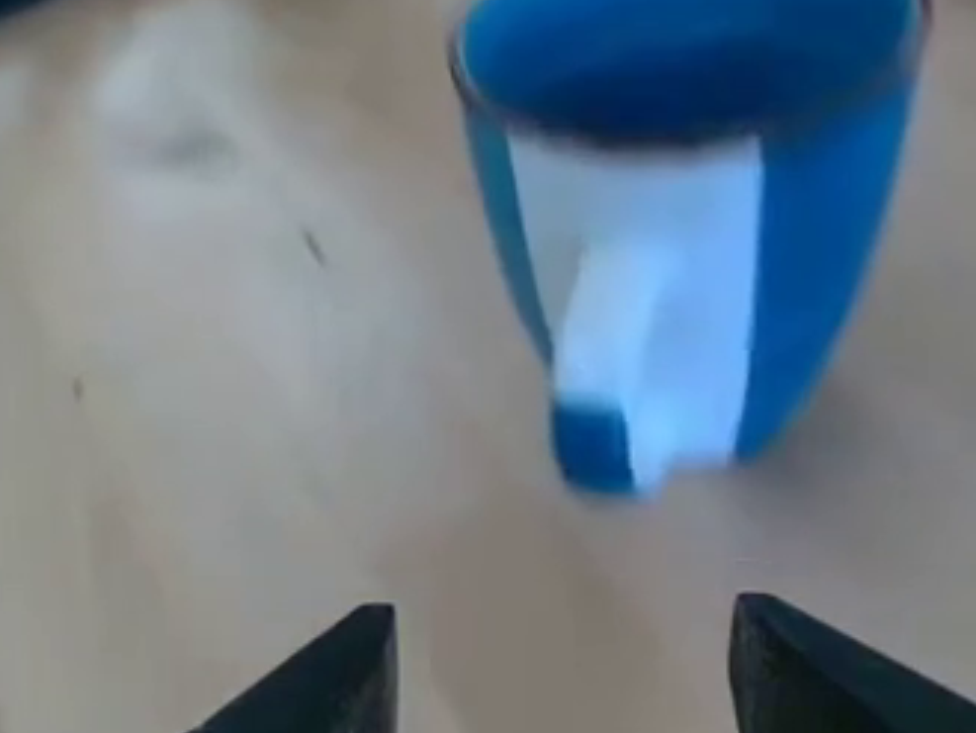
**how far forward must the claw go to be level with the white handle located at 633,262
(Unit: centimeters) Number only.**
8.1

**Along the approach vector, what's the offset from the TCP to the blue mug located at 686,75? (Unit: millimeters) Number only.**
133

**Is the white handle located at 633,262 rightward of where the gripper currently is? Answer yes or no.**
Yes.

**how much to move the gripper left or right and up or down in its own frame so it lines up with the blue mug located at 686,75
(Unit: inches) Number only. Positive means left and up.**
-1.4, 2.5

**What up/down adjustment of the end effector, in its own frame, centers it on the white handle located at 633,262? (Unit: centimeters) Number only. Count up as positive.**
3.1

